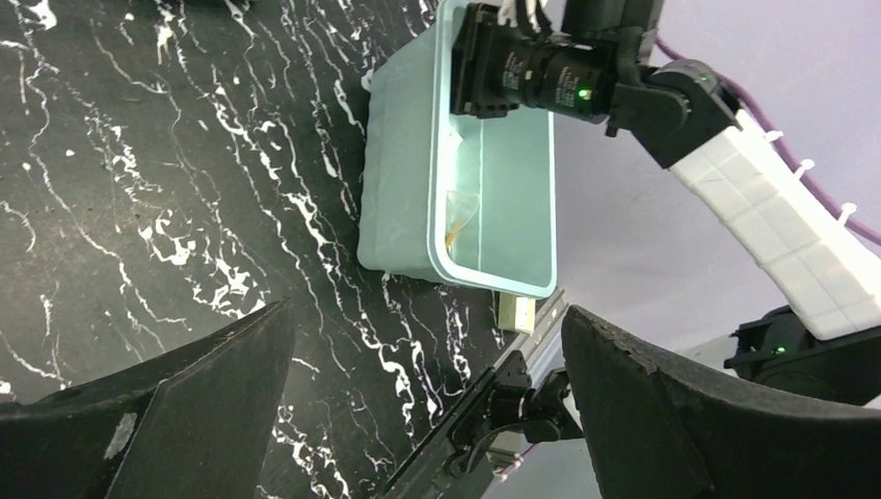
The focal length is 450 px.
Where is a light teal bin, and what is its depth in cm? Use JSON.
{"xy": [500, 257], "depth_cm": 57.7}
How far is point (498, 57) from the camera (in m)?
0.406
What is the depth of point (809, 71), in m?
0.520
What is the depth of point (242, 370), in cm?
10.8
